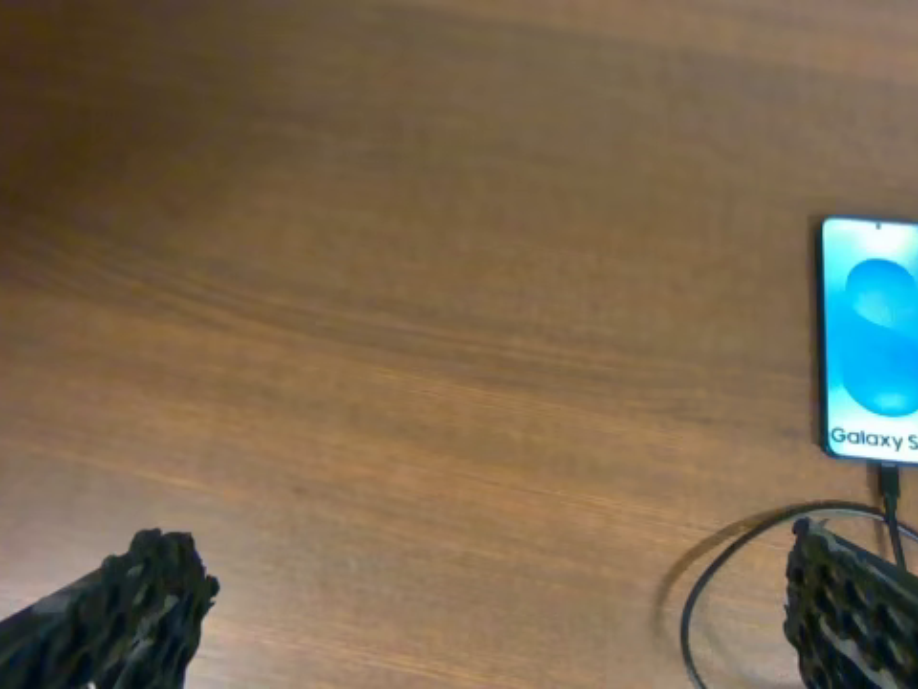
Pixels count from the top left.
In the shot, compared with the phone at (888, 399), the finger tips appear lower.
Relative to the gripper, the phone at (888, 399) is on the right.
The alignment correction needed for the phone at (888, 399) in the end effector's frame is 23.4cm to the right and 12.0cm down.
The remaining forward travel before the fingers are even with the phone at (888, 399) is 24.9cm.
